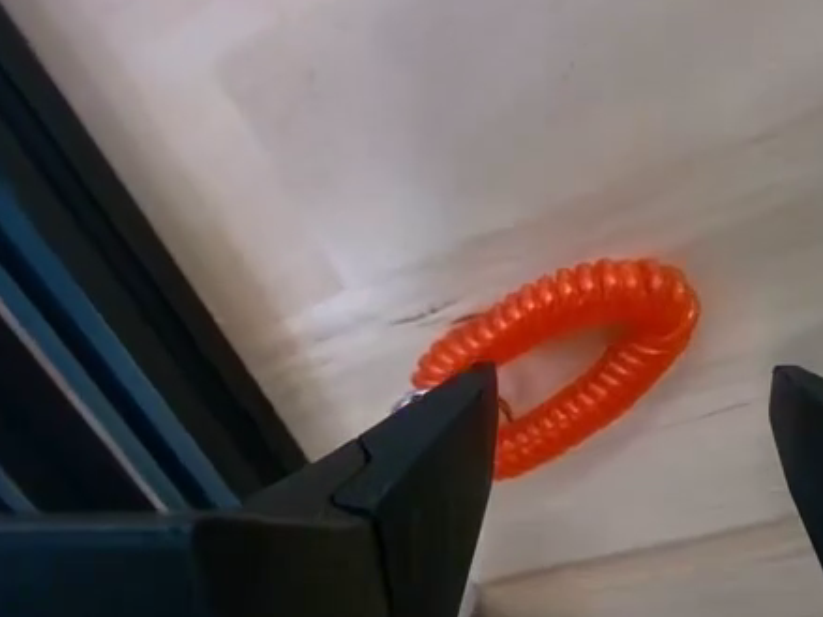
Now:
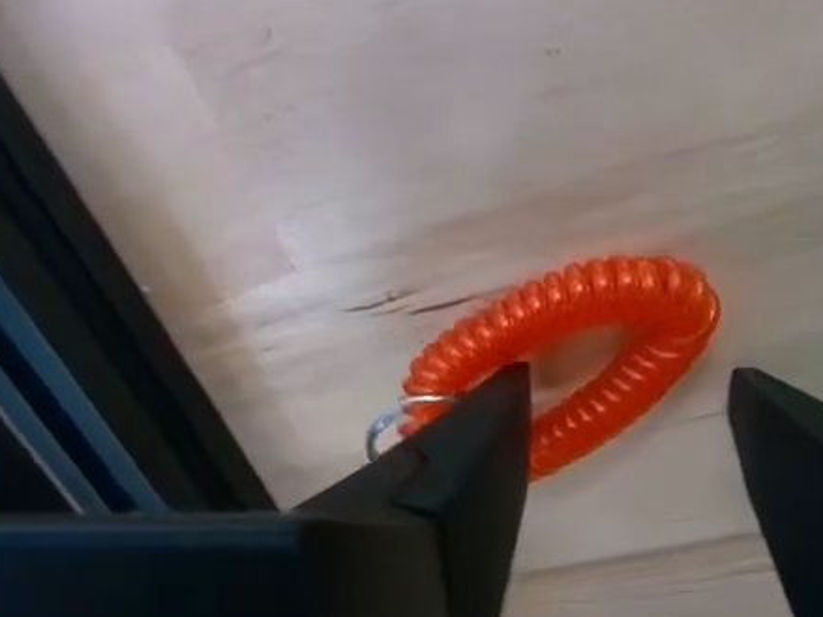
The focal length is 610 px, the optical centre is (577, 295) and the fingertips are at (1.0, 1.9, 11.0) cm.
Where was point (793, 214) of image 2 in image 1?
[791, 213]
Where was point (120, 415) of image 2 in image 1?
[201, 427]
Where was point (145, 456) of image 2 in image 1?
[222, 464]
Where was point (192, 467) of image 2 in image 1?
[263, 473]
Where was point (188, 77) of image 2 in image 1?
[242, 121]
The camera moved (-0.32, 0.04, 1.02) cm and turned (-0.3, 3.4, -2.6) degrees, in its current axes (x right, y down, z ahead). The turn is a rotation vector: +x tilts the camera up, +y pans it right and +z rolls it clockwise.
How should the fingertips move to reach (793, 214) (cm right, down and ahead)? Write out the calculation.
Same point in image 1: (791, 213)
Lens distortion: small
Corrected for the turn = (791, 213) rotated by (0.3, -3.4, 2.6) degrees = (755, 220)
Disparity in x = 755 − 793 = -38 px
Pixels from centre = 755 − 577 = 178 px
Depth = (focal length × move right − pixels from centre × move ahead) ÷ disparity = (610 × (-0.32) − 178 × 1.02) ÷ (-38) = (-195.2 − 181.56) ÷ (-38) = -376.76 ÷ (-38) = 9.9 cm
Right of the camera = (x − centre x) × depth ÷ focal length = (793 − 577) × 9.9 ÷ 610 = 3.5 cm
Down from the camera = (y − centre y) × depth ÷ focal length = (214 − 295) × 9.9 ÷ 610 = -1.3 cm
From the fingertips = (right, down, depth) − fingertips = (3.5, -1.3, 9.9) − (1.0, 1.9, 11.0) = (2.5, -3.2, -1.1) cm
Is that point where the fingertips would close? no
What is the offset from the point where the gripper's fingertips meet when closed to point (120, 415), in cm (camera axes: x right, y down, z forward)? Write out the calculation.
Same point in image 1: (201, 427)
Lens distortion: small
Corrected for the turn = (201, 427) rotated by (0.3, -3.4, 2.6) degrees = (144, 410)
Disparity in x = 144 − 120 = 24 px
Pixels from centre = 144 − 577 = -433 px
Depth = (focal length × move right − pixels from centre × move ahead) ÷ disparity = (610 × (-0.32) − (-433) × 1.02) ÷ 24 = (-195.2 − (-441.66)) ÷ 24 = 246.46 ÷ 24 = 10.3 cm
Right of the camera = (x − centre x) × depth ÷ focal length = (120 − 577) × 10.3 ÷ 610 = -7.7 cm
Down from the camera = (y − centre y) × depth ÷ focal length = (415 − 295) × 10.3 ÷ 610 = 2.0 cm
From the fingertips = (right, down, depth) − fingertips = (-7.7, 2.0, 10.3) − (1.0, 1.9, 11.0) = (-8.7, 0.1, -0.7) cm
Is that point where the fingertips would close? no
